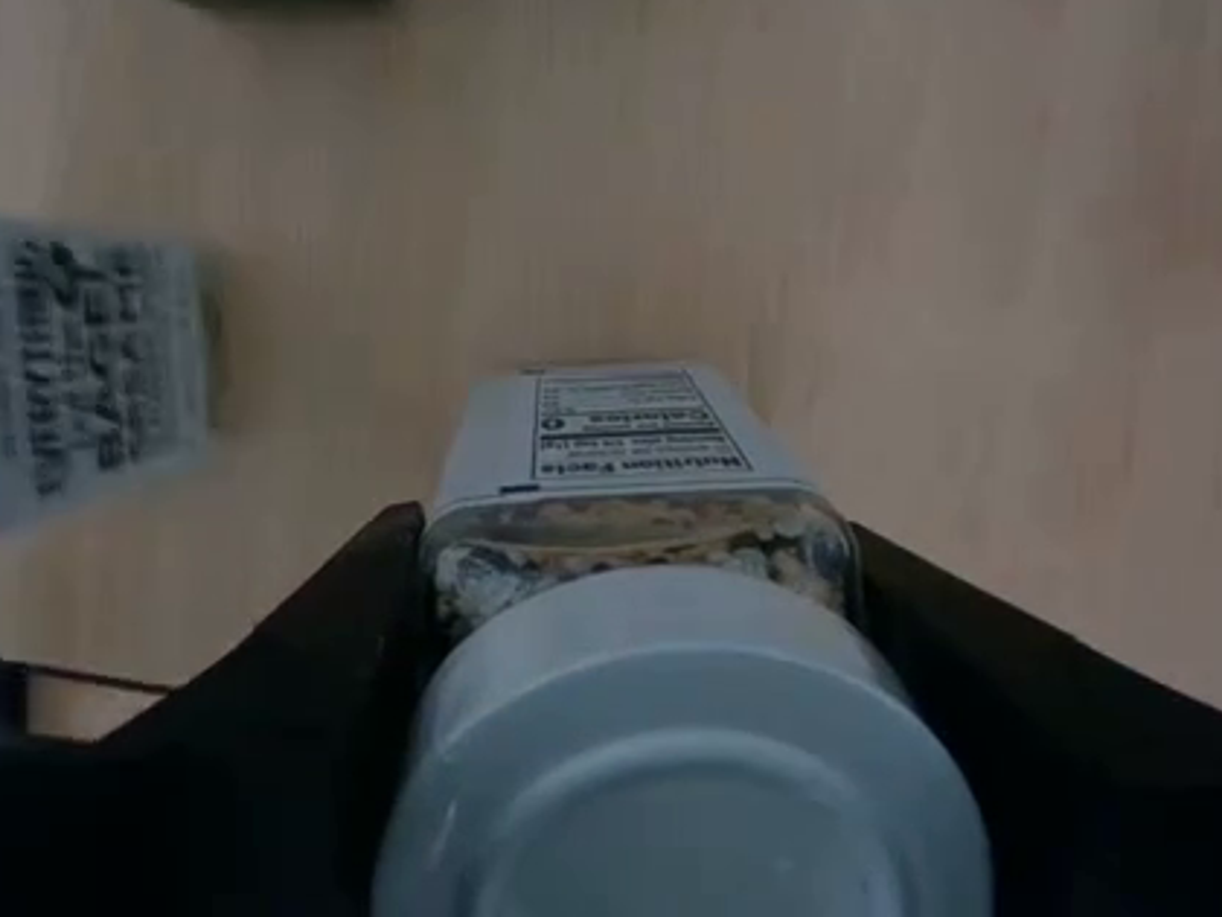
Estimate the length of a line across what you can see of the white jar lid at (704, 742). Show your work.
Actual size: about 3.7 cm
Opposite edges: (414, 742), (938, 742)
Apparent size = 938 - 414 = 524 px
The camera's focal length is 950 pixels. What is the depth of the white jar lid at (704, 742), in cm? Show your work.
Depth = focal length * actual size / apparent size = 950 * 3.7 / 524 = 6.7 cm
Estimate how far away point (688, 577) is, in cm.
7.4
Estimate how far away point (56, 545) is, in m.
0.195
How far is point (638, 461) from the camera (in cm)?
10.0
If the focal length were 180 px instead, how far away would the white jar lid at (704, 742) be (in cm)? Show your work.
Depth = focal length * actual size / apparent size = 180 * 3.7 / 524 = 1.3 cm
